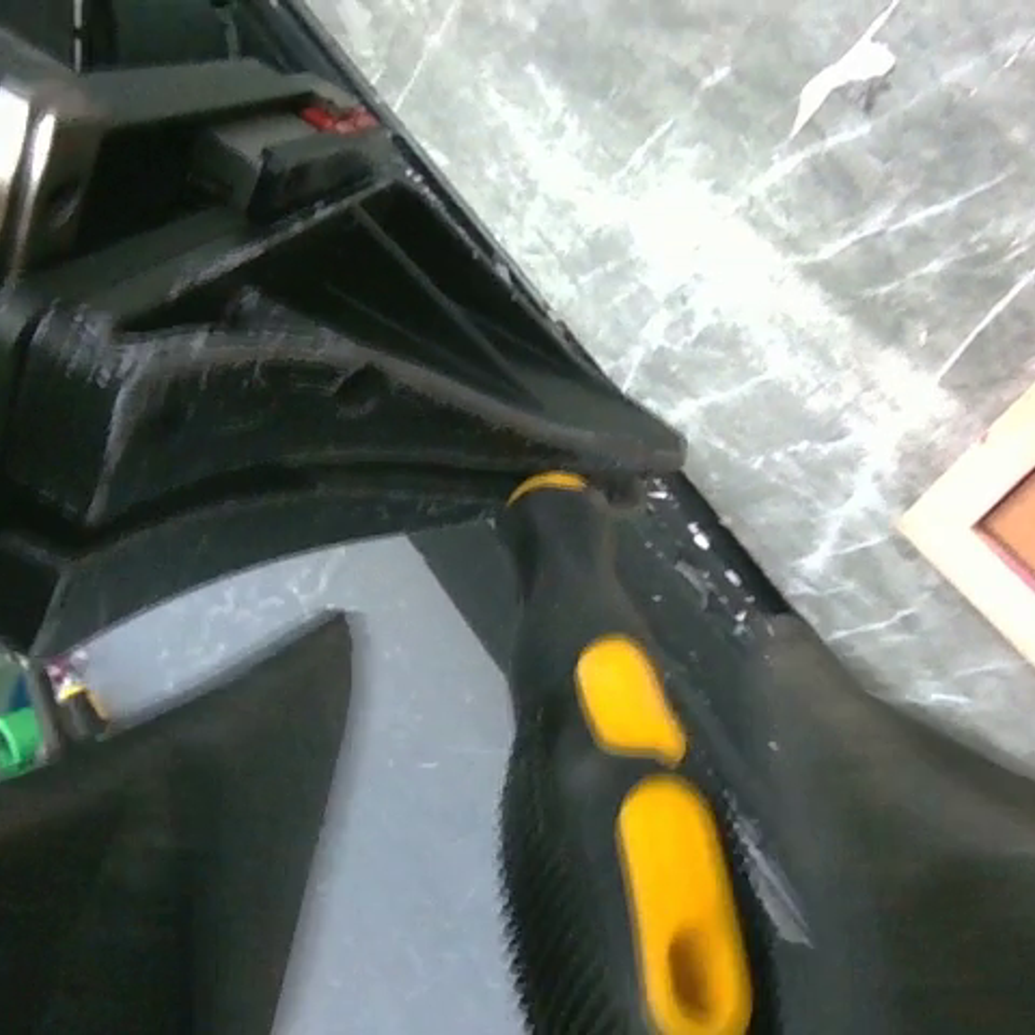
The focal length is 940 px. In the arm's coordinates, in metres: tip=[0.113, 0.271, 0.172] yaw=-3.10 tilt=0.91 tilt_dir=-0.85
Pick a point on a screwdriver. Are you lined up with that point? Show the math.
Screwdriver: at (626, 928)
Spot straight below the gripper: (926, 486)
Gap right in the picture ≈ 0.042 m, after correcting for the viewing angle (in raw pixels, the point is left of the landing spot)
Gap up in the picture ≈ -0.013 m
Picture right, in the arm's axes = (cos(yaw), sin(yaw)) = (cos(-3.10), sin(-3.10)) = (-0.999, -0.042)
Picture up, in the arm's axes = (-sin(yaw), cos(yaw)) = (0.042, -0.999)
Move = gap right × picture right + gap up × picture up = 0.042 × (-0.999, -0.042) + (-0.013) × (0.042, -0.999) = (-0.043, 0.011) m
New position = tip + move = (0.113, 0.271) + (-0.043, 0.011) = (0.070, 0.282) m
Distance to move = √((-0.043)² + 0.011²) = 0.044 m
Lined up (within 0.02 m)? 0.044 ≥ 0.02, so no
